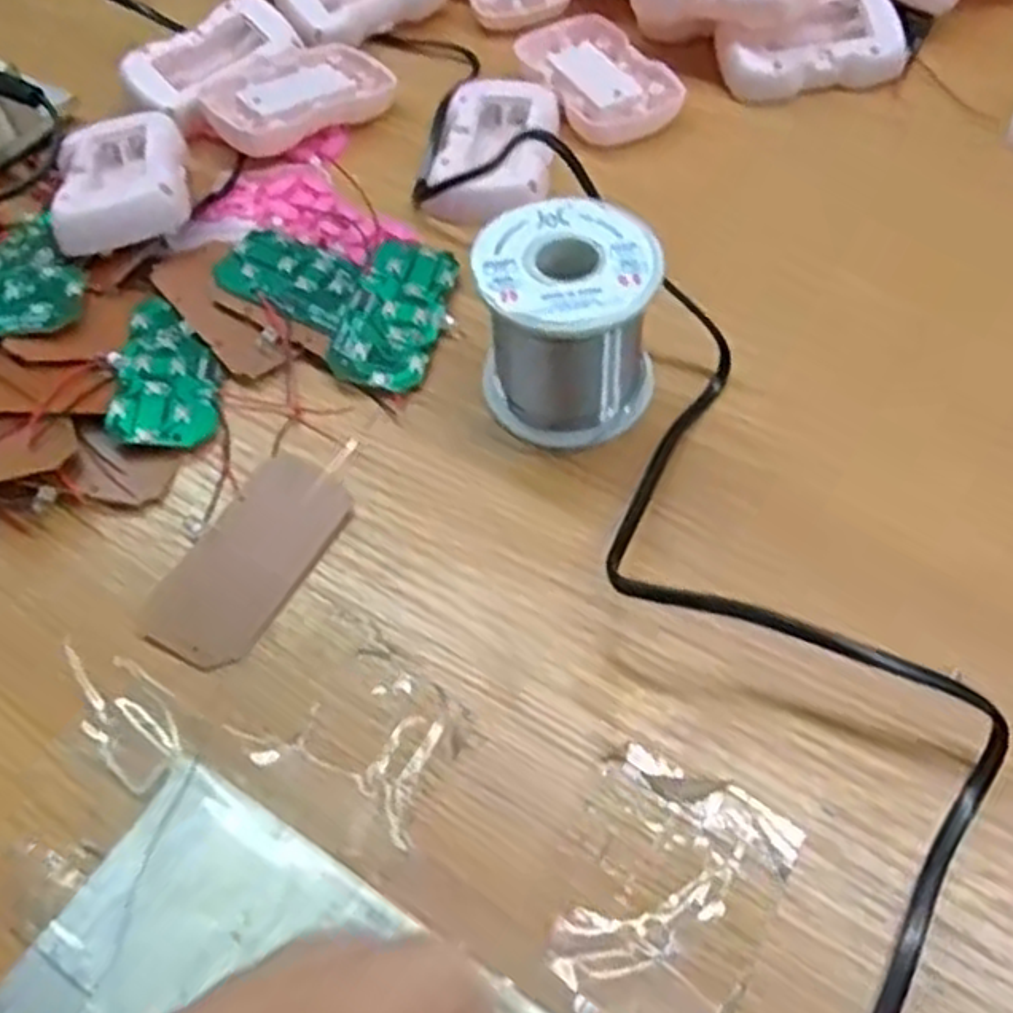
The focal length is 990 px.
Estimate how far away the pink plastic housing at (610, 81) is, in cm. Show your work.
Edges: (556, 21), (652, 136)
Real size ~ 7.4 cm
Size in the image = sqrt((652 - 556)**2 + (136 - 21)**2) = 150 px
Depth = focal length * real size / size in the image = 990 * 7.4 / 150 = 48.8 cm
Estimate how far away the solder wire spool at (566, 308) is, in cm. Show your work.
Edges: (569, 196), (569, 450)
Real size ~ 8.9 cm
Size in the image = 450 - 196 = 254 px
Depth = focal length * real size / size in the image = 990 * 8.9 / 254 = 34.7 cm
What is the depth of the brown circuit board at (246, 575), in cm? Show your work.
Edges: (321, 467), (175, 658)
Real size ~ 7.9 cm
Size in the image = sqrt((321 - 175)**2 + (658 - 467)**2) = 240 px
Depth = focal length * real size / size in the image = 990 * 7.9 / 240 = 32.6 cm
